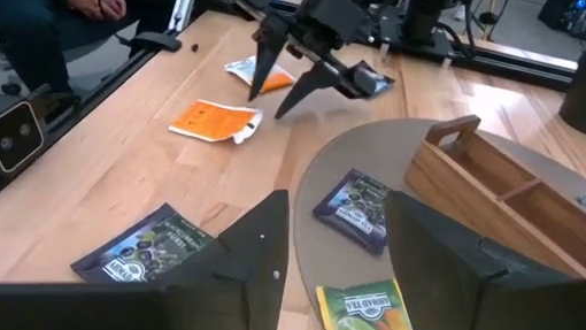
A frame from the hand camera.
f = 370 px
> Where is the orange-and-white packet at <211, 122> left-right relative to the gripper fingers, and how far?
From here, 11 centimeters left.
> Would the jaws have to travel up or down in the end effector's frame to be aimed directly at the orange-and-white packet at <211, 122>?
Move down.
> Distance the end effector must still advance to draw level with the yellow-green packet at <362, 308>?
10 centimeters or so.
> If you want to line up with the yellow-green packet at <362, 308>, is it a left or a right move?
Right!
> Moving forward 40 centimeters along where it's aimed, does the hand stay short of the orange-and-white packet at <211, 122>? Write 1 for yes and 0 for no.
0
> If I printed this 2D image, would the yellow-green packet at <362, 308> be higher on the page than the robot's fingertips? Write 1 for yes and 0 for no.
0.
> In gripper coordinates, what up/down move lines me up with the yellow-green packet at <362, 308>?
Move the gripper 13 centimeters down.
